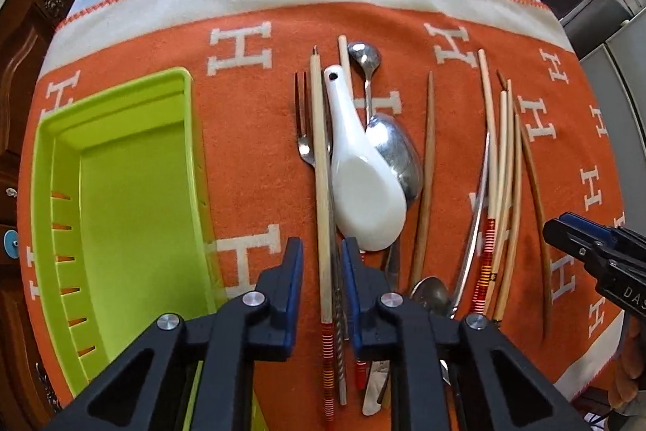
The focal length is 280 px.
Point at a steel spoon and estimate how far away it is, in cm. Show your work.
Location: (393, 150)
Endpoints: (374, 114), (420, 190)
Size in pixels = √((420 - 374)² + (190 - 114)²) = 89 px
Real size ≈ 5.7 cm
Distance = focal length · real size / size in pixels = 280 · 5.7 / 89 = 17.9 cm
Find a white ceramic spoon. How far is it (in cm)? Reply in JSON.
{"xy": [364, 187], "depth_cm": 14.7}
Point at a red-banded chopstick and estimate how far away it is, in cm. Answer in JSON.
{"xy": [322, 196], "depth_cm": 15.3}
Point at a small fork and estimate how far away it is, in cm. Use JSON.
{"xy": [303, 123], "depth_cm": 17.3}
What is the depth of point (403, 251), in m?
0.162
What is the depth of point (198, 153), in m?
0.137
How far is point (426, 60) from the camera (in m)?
0.195
